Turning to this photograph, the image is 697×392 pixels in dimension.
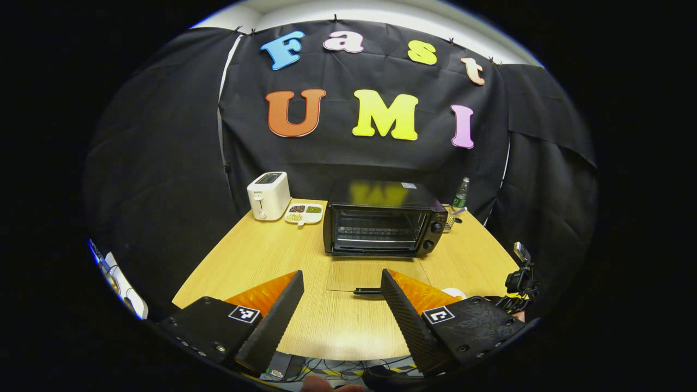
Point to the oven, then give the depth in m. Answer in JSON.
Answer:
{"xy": [381, 228], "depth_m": 0.527}

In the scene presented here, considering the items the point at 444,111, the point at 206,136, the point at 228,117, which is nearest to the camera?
the point at 206,136

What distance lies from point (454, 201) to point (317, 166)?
2.259ft

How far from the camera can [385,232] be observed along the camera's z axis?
51.4cm

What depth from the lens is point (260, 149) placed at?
0.75 m

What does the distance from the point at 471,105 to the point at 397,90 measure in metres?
0.44

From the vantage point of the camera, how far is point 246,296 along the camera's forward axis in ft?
0.28

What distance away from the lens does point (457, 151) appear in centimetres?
79.1

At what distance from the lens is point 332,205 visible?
0.41 meters

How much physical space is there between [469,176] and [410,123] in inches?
19.42

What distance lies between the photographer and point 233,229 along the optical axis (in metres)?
0.53

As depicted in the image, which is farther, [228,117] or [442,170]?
[442,170]

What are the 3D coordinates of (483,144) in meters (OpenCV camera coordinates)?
(0.802, -0.373, 0.740)

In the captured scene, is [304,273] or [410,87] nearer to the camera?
[304,273]

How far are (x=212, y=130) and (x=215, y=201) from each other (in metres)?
0.39

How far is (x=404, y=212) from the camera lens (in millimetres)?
408

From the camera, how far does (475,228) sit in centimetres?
60.4

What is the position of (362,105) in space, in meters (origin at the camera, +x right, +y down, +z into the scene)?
(0.075, -0.521, 0.730)
